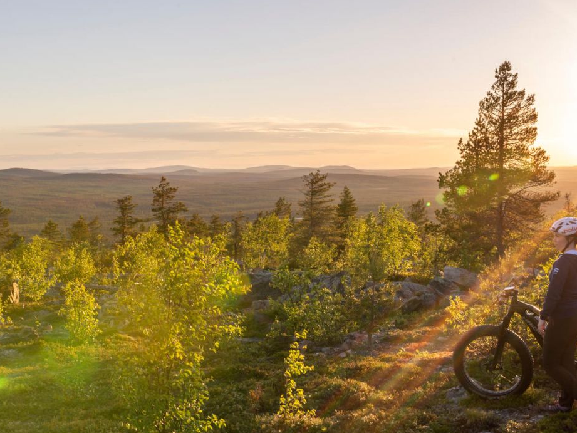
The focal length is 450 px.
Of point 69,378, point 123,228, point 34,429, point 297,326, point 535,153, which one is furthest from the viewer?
point 123,228

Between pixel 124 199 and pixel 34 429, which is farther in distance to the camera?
pixel 124 199

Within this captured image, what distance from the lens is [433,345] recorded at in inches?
781

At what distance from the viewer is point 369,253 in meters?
26.3

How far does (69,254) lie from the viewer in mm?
49218

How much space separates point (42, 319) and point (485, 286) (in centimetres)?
2943

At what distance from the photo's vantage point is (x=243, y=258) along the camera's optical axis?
71.4 metres

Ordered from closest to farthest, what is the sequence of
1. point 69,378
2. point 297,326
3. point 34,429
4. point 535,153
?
point 34,429, point 69,378, point 297,326, point 535,153

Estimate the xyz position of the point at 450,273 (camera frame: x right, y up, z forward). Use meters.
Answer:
(11.70, -4.14, 30.94)

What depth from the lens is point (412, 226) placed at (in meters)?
40.6

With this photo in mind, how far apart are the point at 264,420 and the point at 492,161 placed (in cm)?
3177

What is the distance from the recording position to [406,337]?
22108mm

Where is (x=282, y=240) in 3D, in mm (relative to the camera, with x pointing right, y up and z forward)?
(-644, -3617, 66230)

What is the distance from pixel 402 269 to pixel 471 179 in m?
9.76

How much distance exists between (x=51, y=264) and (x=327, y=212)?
145 feet

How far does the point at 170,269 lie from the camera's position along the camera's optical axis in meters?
11.0

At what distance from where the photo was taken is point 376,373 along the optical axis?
50.9 feet

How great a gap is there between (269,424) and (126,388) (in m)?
3.79

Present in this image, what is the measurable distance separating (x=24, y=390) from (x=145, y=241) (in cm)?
2956

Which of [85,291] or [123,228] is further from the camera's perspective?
[123,228]

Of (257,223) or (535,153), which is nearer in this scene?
(535,153)

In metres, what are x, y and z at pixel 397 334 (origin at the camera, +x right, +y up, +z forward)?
(5.76, -6.25, 22.69)

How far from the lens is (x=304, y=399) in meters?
13.0
